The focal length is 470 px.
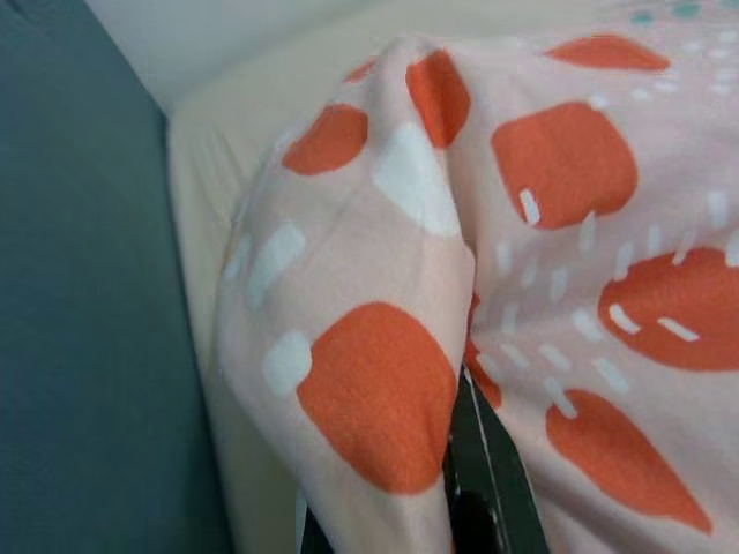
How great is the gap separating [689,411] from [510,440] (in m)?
0.042

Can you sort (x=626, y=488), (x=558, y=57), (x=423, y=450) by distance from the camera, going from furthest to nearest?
(x=558, y=57)
(x=626, y=488)
(x=423, y=450)

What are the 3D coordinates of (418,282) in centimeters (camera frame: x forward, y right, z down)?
(7.9, 0.8, 0.1)

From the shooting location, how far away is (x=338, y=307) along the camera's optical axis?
0.252 feet

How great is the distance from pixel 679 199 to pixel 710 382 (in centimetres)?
3.9

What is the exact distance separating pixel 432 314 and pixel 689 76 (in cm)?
10.9

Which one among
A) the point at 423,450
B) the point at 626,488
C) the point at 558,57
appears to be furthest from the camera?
the point at 558,57

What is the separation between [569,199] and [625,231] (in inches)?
0.59

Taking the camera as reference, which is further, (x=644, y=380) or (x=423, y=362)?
(x=644, y=380)

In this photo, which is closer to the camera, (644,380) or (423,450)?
(423,450)

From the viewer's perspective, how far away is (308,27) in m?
0.877

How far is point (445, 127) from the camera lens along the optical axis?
0.350ft

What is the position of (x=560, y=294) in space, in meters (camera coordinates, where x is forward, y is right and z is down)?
(0.105, 0.043, 0.004)

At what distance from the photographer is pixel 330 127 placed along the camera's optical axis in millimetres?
106

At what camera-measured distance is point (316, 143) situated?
0.105 m

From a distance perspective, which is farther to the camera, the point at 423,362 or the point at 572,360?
the point at 572,360

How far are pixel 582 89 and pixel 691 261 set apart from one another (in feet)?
0.152

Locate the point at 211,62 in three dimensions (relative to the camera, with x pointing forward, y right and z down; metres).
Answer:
(0.859, -0.291, -0.394)

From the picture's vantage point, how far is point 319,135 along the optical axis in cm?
10.6

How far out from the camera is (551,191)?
0.330 feet

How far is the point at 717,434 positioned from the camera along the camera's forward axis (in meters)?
0.086

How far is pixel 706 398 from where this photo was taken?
0.089m

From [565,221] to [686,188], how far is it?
0.027 metres
